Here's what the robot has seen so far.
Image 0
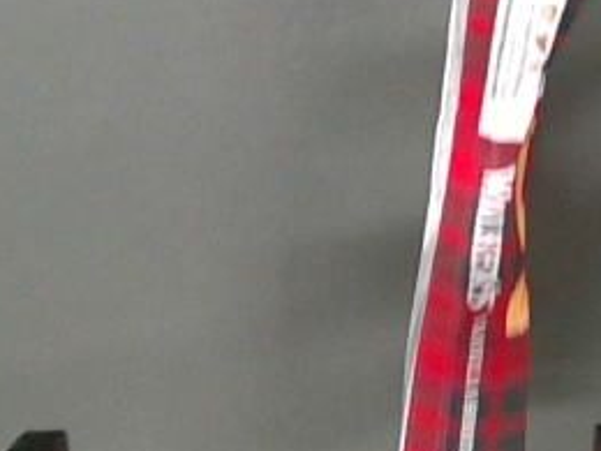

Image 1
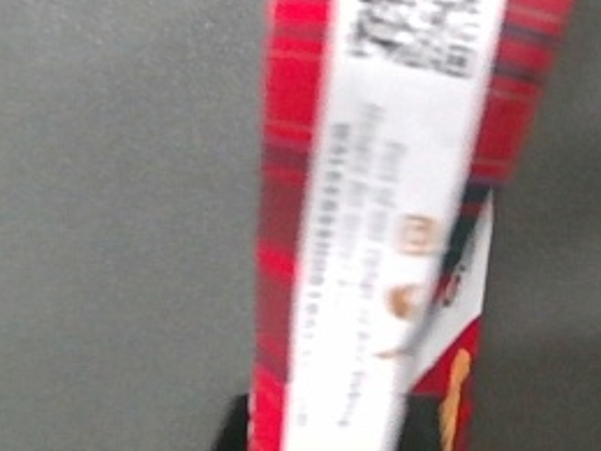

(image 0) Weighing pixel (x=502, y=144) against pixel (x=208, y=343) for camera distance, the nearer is pixel (x=502, y=144).
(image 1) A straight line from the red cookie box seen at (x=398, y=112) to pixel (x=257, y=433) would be 5cm long.
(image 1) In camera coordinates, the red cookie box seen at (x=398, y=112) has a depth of 10cm.
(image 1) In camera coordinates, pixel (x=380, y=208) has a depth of 11cm.
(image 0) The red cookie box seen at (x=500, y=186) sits 24cm from the camera.
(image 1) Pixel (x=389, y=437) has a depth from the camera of 11cm.
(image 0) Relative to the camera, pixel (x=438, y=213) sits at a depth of 27cm.
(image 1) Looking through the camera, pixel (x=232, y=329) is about 23cm away.
